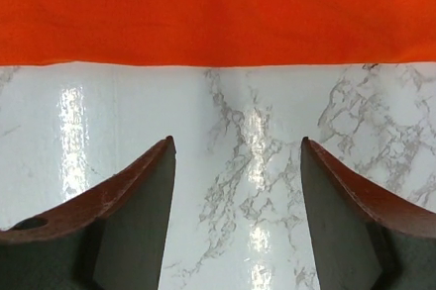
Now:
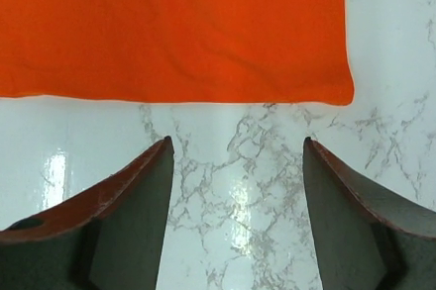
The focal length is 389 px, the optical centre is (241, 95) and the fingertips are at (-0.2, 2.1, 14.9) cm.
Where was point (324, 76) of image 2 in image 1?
out of view
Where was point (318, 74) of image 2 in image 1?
out of view
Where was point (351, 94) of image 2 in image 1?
out of view
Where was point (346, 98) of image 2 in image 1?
out of view
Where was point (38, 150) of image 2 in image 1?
[79, 134]
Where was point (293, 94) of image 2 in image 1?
[404, 52]
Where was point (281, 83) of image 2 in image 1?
[386, 38]
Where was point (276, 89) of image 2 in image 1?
[379, 46]
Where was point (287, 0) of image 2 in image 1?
out of view
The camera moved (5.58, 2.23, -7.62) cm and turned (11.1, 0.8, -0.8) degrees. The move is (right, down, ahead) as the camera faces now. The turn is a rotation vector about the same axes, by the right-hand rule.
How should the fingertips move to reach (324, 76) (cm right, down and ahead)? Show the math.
In image 1: out of view, so can't triangulate
Depth ≈ 32.4 cm
Right of the camera = (x − centre x) × depth ÷ focal length = (324 − 241) × 32.4 ÷ 389 = 6.9 cm
Down from the camera = (y − centre y) × depth ÷ focal length = (76 − 95) × 32.4 ÷ 389 = -1.6 cm
From the fingertips = (right, down, depth) − fingertips = (6.9, -1.6, 32.4) − (-0.2, 2.1, 14.9) = (7.1, -3.7, 17.5) cm
Between the fingers? no
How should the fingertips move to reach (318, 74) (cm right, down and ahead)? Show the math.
In image 1: out of view, so can't triangulate
Depth ≈ 32.5 cm
Right of the camera = (x − centre x) × depth ÷ focal length = (318 − 241) × 32.5 ÷ 389 = 6.4 cm
Down from the camera = (y − centre y) × depth ÷ focal length = (74 − 95) × 32.5 ÷ 389 = -1.8 cm
From the fingertips = (right, down, depth) − fingertips = (6.4, -1.8, 32.5) − (-0.2, 2.1, 14.9) = (6.6, -3.9, 17.6) cm
Between the fingers? no
